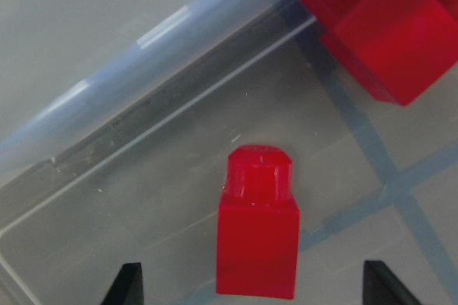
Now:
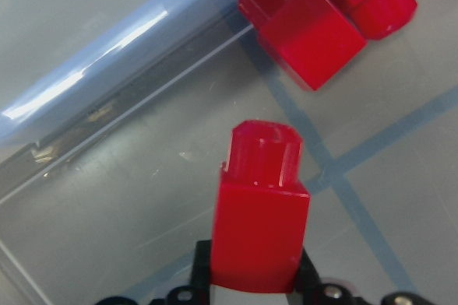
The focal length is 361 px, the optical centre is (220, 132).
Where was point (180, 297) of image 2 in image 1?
on the gripper
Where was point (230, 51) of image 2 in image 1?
[283, 52]
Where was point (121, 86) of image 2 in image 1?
[152, 94]
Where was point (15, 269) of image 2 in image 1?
[29, 300]
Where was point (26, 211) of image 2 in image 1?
[41, 236]
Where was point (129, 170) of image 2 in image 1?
[160, 192]
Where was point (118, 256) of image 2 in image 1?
[146, 288]
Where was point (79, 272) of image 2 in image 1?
hidden
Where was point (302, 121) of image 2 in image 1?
[369, 137]
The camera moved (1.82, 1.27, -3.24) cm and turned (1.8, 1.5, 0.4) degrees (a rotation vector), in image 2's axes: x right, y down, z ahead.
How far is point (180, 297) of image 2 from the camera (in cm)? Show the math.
Match in image 1: it moves with the camera, so can't triangulate
Depth ~ 11.1 cm
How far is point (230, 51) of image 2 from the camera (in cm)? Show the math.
Match in image 1: (283, 52)
Lens distortion: small
Corrected for the turn = (283, 52) rotated by (-1.8, -1.5, -0.4) degrees = (272, 64)
Parallax in x = 272 - 230 = 42 px
Pixels from centre = 272 - 220 = 52 px
Depth = (focal length * move right - pixels from centre * move ahead) / parallax = (361 * 1.82 - 52 * (-3.24)) / 42 = (657.02 - (-168.48)) / 42 = 825.5 / 42 = 19.7 cm
